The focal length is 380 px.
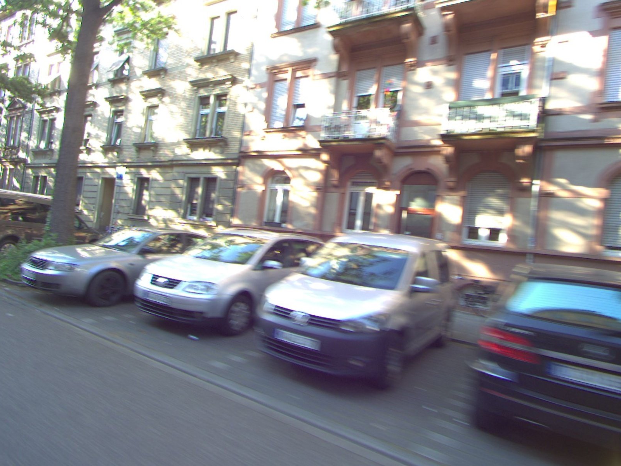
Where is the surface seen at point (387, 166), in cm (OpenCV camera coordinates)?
(240, -198, 1191)

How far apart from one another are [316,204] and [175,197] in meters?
7.34

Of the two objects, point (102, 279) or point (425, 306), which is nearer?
point (425, 306)

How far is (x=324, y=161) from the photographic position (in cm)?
1243

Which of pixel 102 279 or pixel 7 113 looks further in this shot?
pixel 7 113

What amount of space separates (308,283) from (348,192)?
340 inches

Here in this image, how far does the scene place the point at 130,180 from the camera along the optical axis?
1923cm

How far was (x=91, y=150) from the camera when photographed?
21.3 meters

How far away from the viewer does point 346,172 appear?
42.8ft

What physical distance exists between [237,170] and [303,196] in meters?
3.47

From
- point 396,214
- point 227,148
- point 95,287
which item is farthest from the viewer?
point 227,148

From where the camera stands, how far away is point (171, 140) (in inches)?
703

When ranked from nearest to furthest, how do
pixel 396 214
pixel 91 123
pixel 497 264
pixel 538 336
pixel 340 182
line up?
pixel 538 336 < pixel 497 264 < pixel 396 214 < pixel 340 182 < pixel 91 123

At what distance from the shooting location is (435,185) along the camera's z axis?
1161cm

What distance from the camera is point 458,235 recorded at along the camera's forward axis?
36.0ft

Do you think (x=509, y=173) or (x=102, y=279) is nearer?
(x=102, y=279)

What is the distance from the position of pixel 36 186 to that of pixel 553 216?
27864 mm

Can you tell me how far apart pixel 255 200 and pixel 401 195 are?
5.64 metres

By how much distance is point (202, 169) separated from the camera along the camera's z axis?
53.9ft

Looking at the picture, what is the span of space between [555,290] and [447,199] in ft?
27.2

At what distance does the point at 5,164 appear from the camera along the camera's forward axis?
26.4 m

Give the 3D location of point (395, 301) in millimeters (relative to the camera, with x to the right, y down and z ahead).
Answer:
(976, 762, 4386)

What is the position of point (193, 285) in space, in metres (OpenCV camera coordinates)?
(-1.69, 0.73, 5.50)
